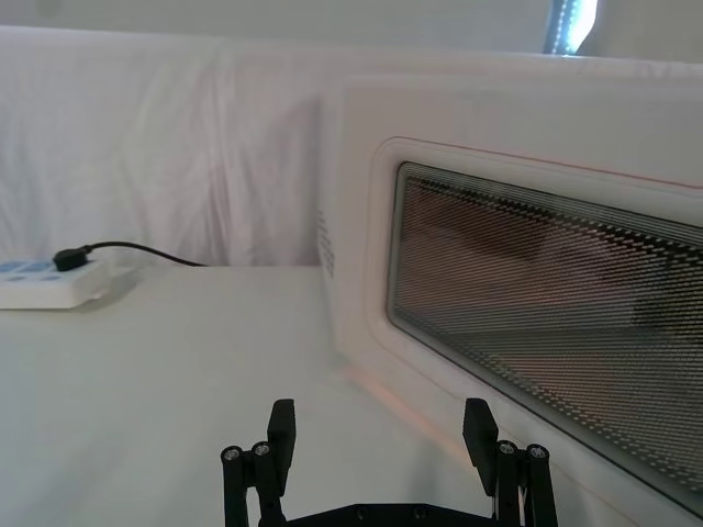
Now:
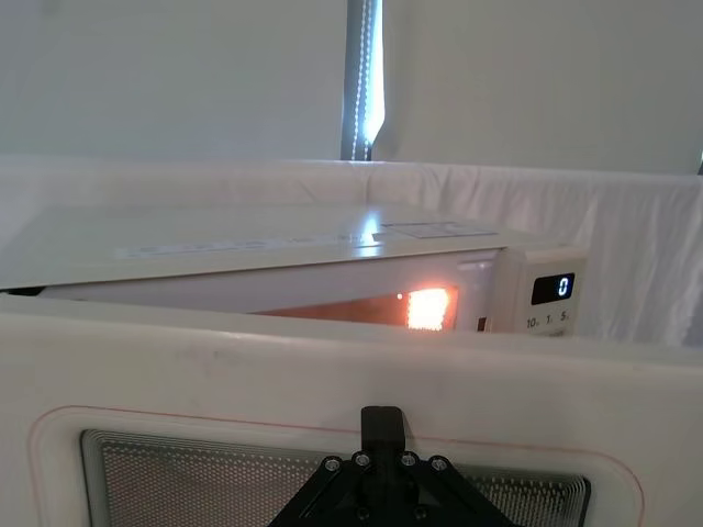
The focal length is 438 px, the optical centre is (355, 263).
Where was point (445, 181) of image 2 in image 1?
[659, 78]
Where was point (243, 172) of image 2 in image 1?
[465, 60]
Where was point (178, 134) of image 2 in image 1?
[398, 40]
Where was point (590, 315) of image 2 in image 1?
out of view
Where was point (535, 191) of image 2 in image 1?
out of view
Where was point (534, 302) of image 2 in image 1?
out of view
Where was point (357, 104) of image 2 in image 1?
[566, 9]
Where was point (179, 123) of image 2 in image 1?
[400, 29]
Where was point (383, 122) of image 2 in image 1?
[593, 26]
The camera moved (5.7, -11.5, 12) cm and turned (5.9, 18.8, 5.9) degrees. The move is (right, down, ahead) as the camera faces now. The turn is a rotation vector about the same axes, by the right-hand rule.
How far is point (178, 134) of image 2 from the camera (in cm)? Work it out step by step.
Match in image 1: (398, 40)
Lens distortion: small
Without the rotation = (398, 40) rotated by (-5.9, -18.8, -5.9) degrees = (233, 93)
Shift in x = 233 - 178 = 55 px
Pixels from centre = 233 - 355 = -122 px
Depth = (focal length * move right - pixels from centre * move ahead) / shift = (438 * 5.7 - (-122) * 12) / 55 = (2496.6 - (-1464)) / 55 = 3960.6 / 55 = 72.0 cm
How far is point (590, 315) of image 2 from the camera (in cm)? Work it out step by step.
Match in image 1: out of view, so can't triangulate
Estimated depth ≈ 96.7 cm
